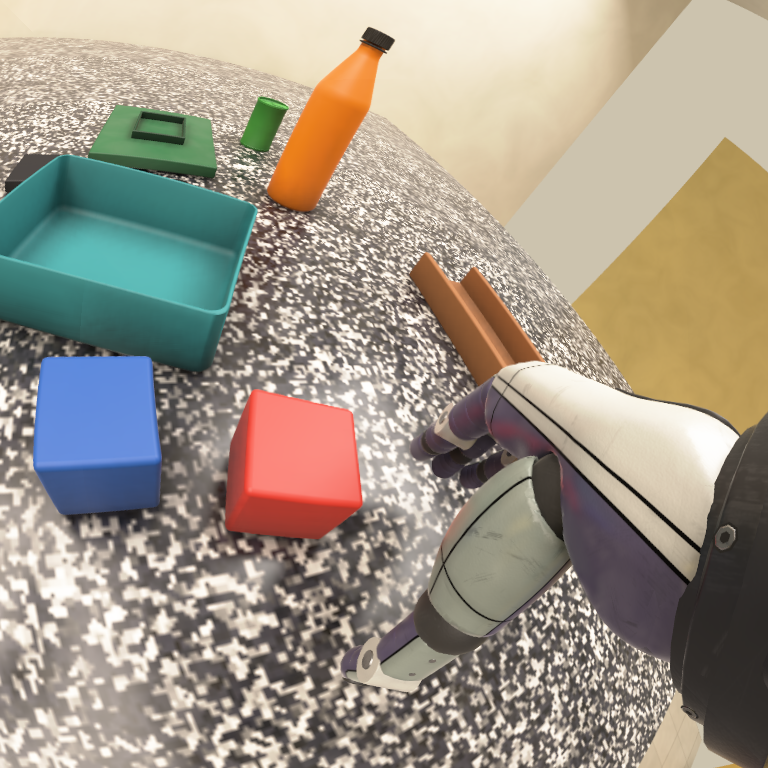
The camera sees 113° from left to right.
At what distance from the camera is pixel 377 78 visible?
3.592ft

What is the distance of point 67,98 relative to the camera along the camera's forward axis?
1.030 ft

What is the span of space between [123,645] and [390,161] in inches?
34.07

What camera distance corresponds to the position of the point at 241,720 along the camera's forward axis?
110 millimetres

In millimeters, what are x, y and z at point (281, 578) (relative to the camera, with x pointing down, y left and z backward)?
(91, 48, -162)

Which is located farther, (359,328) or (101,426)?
(359,328)

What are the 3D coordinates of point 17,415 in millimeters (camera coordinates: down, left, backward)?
(15, 180, -130)

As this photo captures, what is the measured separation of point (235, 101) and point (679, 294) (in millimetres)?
3694

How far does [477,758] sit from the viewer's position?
13.6 cm

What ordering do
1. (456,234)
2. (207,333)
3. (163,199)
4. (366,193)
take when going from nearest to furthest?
1. (207,333)
2. (163,199)
3. (366,193)
4. (456,234)

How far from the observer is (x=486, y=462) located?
0.188 m

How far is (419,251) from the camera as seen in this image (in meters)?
0.478

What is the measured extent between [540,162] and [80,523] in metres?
2.200

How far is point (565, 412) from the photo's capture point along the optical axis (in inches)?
3.19

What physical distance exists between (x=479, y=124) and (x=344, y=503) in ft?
5.814

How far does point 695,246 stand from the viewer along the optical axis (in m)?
2.570

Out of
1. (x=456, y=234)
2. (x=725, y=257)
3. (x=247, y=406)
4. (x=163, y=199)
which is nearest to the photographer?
(x=247, y=406)

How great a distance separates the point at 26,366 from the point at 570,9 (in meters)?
1.995

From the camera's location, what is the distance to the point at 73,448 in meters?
0.103

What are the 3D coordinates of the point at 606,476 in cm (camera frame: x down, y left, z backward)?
(1.6, -3.9, -5.9)

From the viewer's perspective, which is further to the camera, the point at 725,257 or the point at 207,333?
the point at 725,257

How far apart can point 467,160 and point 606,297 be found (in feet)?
8.402

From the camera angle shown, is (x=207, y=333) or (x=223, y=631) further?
(x=207, y=333)
